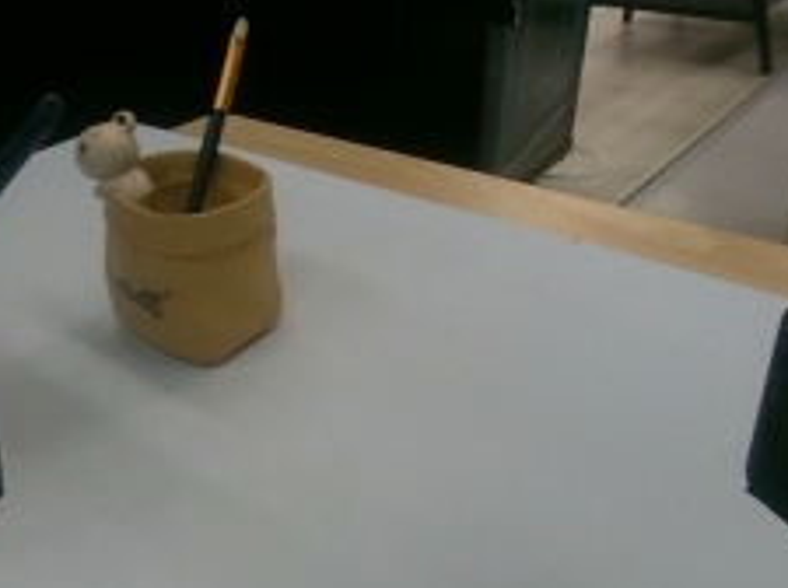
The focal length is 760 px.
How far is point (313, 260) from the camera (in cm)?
43.0
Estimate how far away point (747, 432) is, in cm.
30.0
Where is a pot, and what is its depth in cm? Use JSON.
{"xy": [194, 257], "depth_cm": 31.9}
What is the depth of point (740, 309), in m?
0.370
